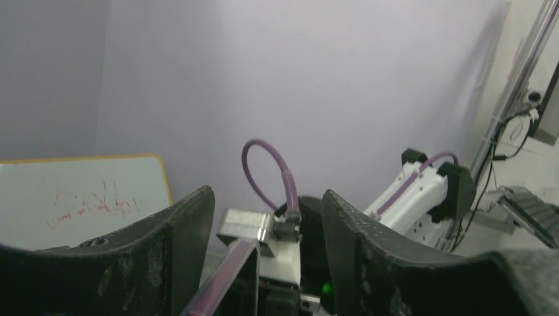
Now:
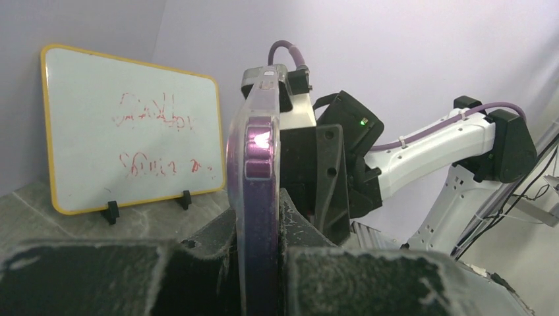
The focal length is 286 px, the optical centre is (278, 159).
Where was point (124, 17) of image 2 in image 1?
[55, 115]
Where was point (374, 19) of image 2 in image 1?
[300, 75]
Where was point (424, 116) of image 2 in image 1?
[368, 153]
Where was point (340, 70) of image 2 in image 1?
[279, 125]
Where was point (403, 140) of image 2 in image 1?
moved
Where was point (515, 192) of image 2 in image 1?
[470, 209]
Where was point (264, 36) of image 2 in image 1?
[201, 106]
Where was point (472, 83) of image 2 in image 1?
[403, 116]
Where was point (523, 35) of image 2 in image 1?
[435, 68]
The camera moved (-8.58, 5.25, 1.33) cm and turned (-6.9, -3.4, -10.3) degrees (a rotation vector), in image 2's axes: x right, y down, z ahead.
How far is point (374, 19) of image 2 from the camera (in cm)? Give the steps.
Same point in image 1: (300, 75)
Lens distortion: small
Corrected for the turn = (300, 75) rotated by (6.9, 3.4, 10.3) degrees = (337, 43)
Shift in x = 337 − 374 = -37 px
Pixels from centre = 337 − 278 = 59 px
Depth = (focal length × move right − pixels from centre × move ahead) / shift = (286 × (-8.58) − 59 × 1.33) / (-37) = (-2453.88 − 78.47) / (-37) = -2532.35 / (-37) = 68.4 cm
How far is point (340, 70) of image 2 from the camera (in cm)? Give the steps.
Same point in image 1: (279, 125)
Lens distortion: small
Corrected for the turn = (279, 125) rotated by (6.9, 3.4, 10.3) degrees = (305, 92)
Shift in x = 305 − 340 = -35 px
Pixels from centre = 305 − 278 = 27 px
Depth = (focal length × move right − pixels from centre × move ahead) / shift = (286 × (-8.58) − 27 × 1.33) / (-35) = (-2453.88 − 35.91) / (-35) = -2489.79 / (-35) = 71.1 cm
